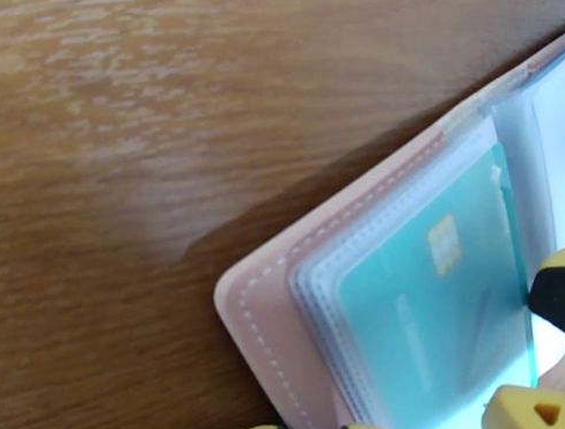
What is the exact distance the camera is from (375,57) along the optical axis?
0.09m

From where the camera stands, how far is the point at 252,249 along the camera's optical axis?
83 mm

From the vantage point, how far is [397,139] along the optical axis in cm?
9.6

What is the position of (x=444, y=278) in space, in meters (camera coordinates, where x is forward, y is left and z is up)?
(0.102, -0.035, -0.014)

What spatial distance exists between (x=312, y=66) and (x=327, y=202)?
24mm

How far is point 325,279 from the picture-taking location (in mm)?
85

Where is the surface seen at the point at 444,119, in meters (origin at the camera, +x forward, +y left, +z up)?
(0.101, -0.035, 0.021)

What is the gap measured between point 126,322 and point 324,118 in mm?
49

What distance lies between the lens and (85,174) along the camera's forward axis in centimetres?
6.7

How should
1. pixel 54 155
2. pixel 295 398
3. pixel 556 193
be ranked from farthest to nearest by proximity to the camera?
pixel 556 193 → pixel 295 398 → pixel 54 155

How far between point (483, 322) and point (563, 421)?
0.129ft

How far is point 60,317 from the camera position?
0.221 feet

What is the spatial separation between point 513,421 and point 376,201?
5.3 cm

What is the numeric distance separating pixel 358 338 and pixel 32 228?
0.199 ft

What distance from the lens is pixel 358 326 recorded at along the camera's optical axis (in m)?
0.09

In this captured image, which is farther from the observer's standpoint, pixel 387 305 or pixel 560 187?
pixel 560 187

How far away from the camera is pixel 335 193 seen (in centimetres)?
9.0

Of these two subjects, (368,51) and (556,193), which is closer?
(368,51)

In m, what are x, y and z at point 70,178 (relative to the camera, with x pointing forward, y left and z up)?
(0.066, 0.031, 0.005)

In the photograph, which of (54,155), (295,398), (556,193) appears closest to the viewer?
(54,155)

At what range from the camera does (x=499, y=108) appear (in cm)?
11.0

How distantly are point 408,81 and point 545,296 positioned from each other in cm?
7.0

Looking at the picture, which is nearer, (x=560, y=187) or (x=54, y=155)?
(x=54, y=155)
